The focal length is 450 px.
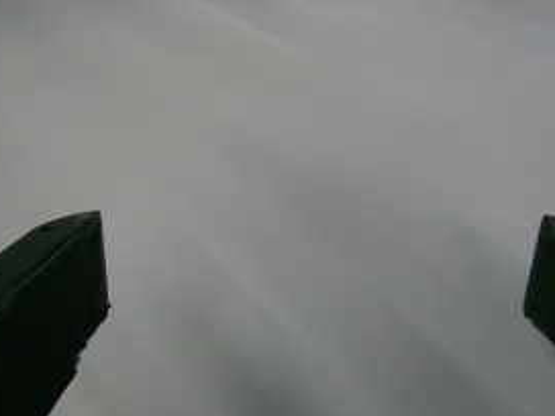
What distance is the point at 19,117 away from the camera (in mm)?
204

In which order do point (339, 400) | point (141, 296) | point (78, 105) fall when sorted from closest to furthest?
point (339, 400) → point (141, 296) → point (78, 105)

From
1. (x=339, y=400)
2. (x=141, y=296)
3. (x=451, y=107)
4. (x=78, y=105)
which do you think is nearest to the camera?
(x=339, y=400)

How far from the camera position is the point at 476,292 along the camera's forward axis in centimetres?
13.1

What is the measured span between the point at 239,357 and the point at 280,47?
0.15m

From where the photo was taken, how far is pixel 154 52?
22.3cm

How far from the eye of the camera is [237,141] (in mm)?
178

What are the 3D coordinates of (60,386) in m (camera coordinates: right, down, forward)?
(-0.035, 0.029, 0.072)

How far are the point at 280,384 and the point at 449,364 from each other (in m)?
0.05

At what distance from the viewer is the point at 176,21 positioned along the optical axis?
0.24m

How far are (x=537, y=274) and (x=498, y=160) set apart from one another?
83 mm

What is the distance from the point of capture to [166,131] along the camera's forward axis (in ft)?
0.61

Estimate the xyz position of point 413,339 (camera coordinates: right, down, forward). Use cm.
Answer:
(3.8, 3.6, 12.5)

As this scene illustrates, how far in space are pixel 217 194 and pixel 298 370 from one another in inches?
2.74

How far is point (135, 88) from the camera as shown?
207 mm

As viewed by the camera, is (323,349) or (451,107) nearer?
(323,349)

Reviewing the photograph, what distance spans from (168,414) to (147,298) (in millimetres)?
36

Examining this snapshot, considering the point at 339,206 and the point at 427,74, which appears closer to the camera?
the point at 339,206

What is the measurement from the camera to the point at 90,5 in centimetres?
26.2

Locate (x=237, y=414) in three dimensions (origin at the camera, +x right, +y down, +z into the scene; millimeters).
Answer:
(-11, 55, 119)

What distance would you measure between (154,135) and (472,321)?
138 millimetres

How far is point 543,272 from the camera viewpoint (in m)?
0.09
